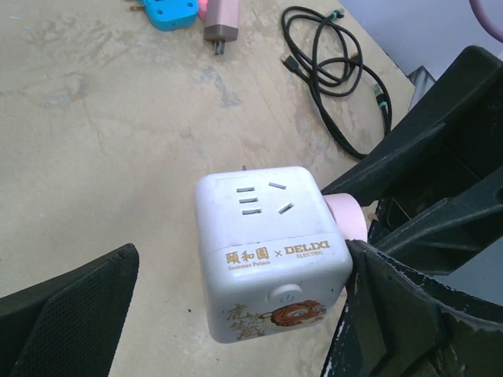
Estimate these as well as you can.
Question: Between the white cube socket at x=275, y=257 and the pink USB plug at x=222, y=23, what's the distance in centimeters?
Answer: 32.1

Question: Tell me if the white cube socket at x=275, y=257 is wider than 3 centimeters. Answer yes or no.
Answer: yes

Question: How far does the camera sit from the white cube socket at x=275, y=257 in centimeters?
Answer: 12.3

Question: What depth would a depth sensor at the camera report for the pink USB plug at x=222, y=23 in centimeters?
Answer: 36.5

